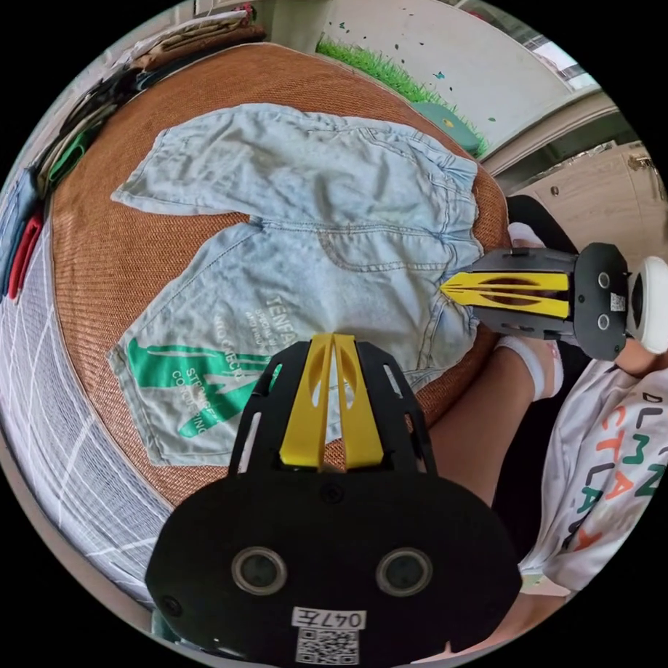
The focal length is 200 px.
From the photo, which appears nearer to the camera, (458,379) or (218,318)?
(218,318)

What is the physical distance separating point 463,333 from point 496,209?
0.32 metres

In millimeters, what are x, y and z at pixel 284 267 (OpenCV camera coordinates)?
(-61, -82, 241)

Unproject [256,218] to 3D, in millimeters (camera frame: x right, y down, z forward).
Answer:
(-103, -153, 234)

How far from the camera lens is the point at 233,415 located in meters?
0.24

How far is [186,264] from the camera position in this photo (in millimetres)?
236

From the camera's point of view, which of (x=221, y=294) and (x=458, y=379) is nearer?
(x=221, y=294)

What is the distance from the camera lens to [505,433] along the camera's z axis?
23.1 cm

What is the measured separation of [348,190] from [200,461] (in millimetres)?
448

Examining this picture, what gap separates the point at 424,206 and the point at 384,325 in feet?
0.61

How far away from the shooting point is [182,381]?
23.0cm

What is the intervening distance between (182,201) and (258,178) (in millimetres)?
121

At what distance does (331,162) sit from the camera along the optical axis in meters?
0.23

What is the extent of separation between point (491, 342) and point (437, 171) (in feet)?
1.05

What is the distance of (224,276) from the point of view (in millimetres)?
232

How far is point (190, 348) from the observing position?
23.1 cm

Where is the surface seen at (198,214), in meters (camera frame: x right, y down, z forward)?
(-0.201, -0.176, 0.231)

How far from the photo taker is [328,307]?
0.820 ft

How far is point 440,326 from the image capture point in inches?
10.68

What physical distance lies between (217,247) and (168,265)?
9.4cm
